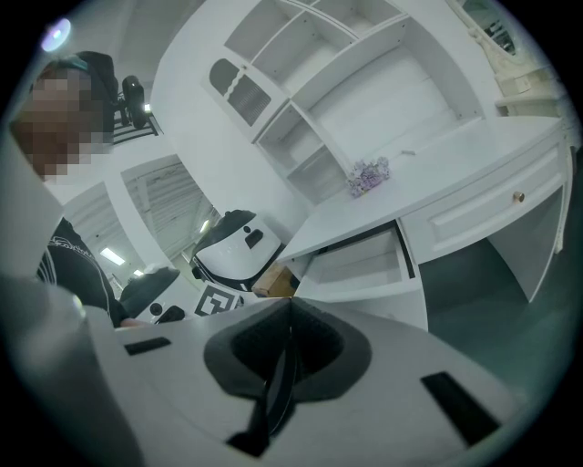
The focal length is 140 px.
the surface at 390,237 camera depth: 15.2 inches
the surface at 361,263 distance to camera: 18.4 inches
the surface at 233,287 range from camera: 31.6 inches
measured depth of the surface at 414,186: 9.9 inches
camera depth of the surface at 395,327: 2.1 inches
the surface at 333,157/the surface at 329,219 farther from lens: the surface at 333,157
